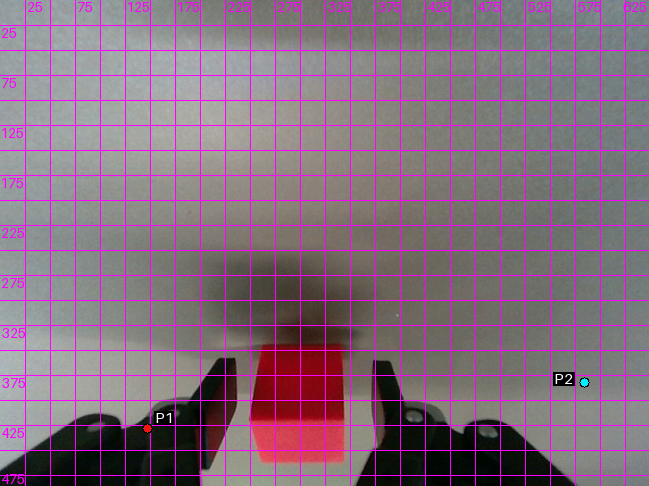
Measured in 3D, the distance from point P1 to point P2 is 180 millimetres.
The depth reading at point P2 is 176 millimetres.
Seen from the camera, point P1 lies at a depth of 113 millimetres.
